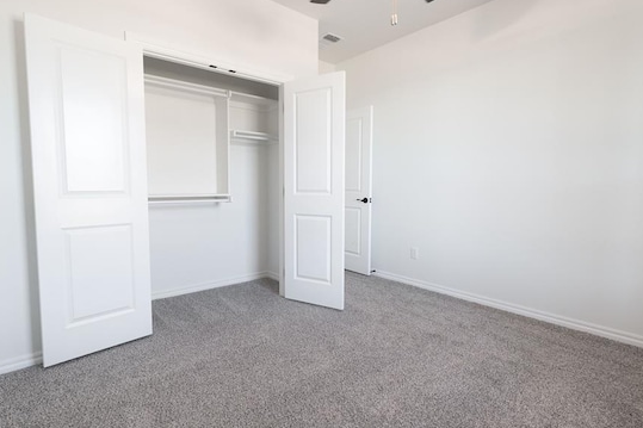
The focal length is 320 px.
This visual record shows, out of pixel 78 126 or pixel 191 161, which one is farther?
pixel 191 161

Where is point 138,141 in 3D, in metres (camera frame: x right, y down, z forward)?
(-1.29, -0.52, 2.25)

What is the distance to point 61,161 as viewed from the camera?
6.43ft

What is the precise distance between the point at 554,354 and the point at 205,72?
3.87 meters

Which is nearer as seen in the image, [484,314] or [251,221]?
[484,314]

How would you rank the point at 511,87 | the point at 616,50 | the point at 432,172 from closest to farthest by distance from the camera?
the point at 616,50 < the point at 511,87 < the point at 432,172

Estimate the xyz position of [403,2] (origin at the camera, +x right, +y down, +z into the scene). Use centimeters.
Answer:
(78, -200, 302)

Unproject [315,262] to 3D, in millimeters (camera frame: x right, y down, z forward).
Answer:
(-59, 466, 3080)

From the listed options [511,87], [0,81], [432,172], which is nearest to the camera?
[0,81]

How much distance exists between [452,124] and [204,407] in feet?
10.5

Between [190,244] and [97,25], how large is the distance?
203cm

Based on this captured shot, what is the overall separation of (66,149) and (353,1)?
8.79 ft

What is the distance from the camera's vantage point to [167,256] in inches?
127

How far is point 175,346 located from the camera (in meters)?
2.28

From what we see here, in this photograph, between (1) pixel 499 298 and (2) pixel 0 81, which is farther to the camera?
(1) pixel 499 298

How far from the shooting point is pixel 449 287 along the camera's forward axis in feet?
11.3

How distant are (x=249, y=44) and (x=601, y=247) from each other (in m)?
3.36

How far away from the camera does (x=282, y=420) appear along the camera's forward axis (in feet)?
5.16

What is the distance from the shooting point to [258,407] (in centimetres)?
166

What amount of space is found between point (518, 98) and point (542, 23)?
1.98ft

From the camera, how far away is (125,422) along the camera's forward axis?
1.54 metres

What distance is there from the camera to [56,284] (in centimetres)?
198

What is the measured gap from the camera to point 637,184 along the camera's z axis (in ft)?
7.59
